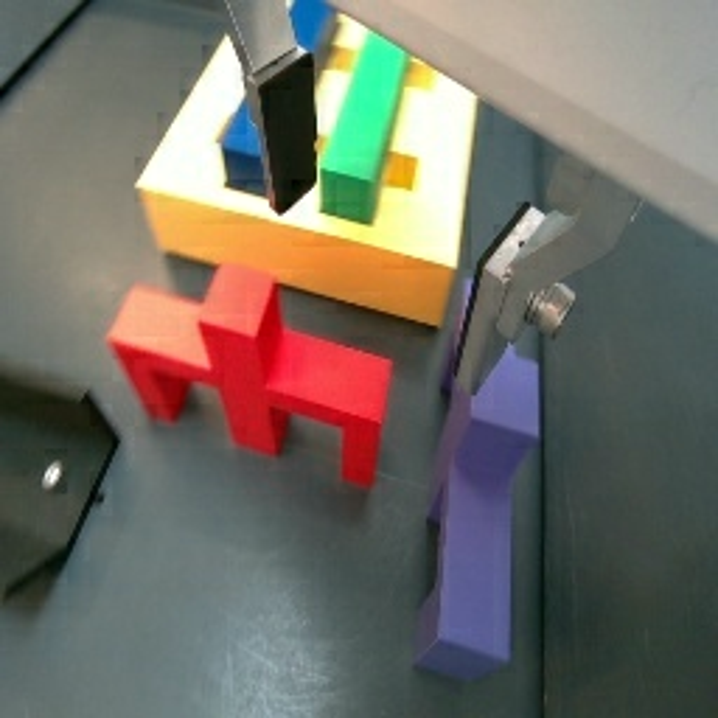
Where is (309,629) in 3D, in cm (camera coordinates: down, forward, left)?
(11.4, 24.3, 2.3)

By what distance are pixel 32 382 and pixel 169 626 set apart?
0.13 meters

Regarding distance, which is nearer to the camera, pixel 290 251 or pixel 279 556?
pixel 279 556

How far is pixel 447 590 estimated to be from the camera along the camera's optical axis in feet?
0.62

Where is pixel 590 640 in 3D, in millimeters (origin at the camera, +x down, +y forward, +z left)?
(108, 221, -122)

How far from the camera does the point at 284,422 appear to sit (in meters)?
0.29

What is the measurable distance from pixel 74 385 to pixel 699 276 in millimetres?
365

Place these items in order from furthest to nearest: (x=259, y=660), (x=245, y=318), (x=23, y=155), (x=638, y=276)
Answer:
(x=23, y=155) > (x=638, y=276) > (x=259, y=660) > (x=245, y=318)

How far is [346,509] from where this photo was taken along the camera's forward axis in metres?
0.27

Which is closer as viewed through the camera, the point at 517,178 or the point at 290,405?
the point at 290,405

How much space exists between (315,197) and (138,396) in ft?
0.51

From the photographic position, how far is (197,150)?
0.33 m

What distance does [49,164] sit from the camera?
0.40 metres

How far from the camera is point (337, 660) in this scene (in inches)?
9.37

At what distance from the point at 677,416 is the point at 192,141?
34.9 cm

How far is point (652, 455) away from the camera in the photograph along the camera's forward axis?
0.23 meters

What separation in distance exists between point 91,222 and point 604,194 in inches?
15.60

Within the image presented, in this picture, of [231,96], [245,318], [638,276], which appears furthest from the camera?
[231,96]

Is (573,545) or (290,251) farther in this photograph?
(290,251)

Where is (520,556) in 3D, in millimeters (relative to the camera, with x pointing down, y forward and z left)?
(91, 265, -103)

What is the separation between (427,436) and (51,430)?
0.808 ft

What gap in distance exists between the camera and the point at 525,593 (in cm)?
25.7

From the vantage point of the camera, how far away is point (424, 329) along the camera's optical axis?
33.5 centimetres
